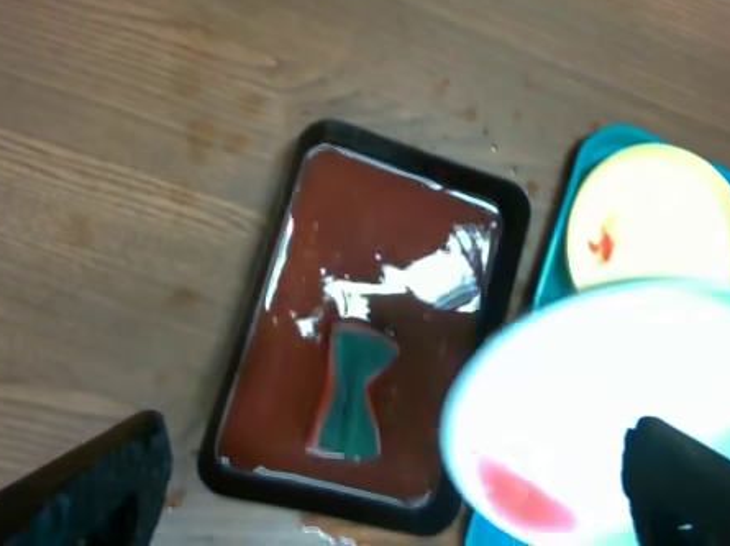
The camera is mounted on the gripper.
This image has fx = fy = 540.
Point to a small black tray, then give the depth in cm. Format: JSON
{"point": [425, 379], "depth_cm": 42.0}
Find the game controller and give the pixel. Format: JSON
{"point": null}
